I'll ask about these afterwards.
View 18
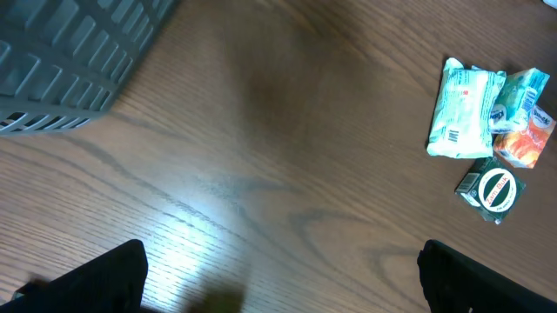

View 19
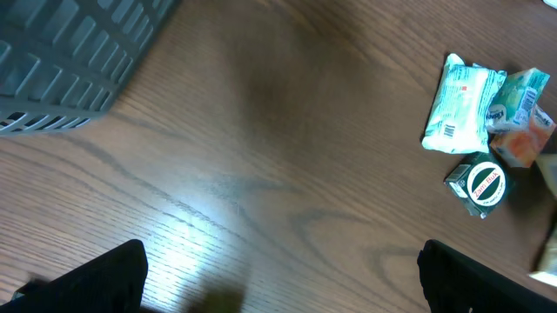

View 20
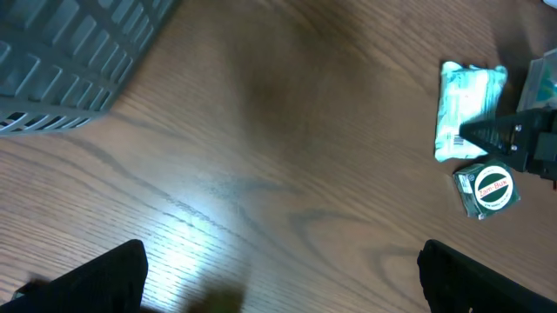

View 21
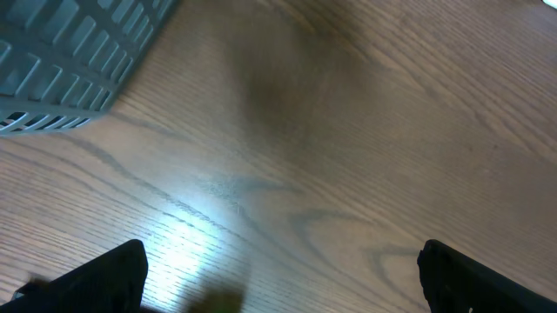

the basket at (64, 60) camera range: 0.174 m
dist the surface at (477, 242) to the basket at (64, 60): 0.484 m
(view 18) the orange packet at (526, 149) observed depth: 0.355 m
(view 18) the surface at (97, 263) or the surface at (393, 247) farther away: The surface at (393, 247)
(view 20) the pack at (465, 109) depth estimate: 0.354 m
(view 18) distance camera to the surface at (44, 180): 0.301 m
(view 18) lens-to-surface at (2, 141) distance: 0.294 m
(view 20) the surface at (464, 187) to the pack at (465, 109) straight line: 0.098 m
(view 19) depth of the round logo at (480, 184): 0.353 m
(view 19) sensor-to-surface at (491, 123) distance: 0.343 m
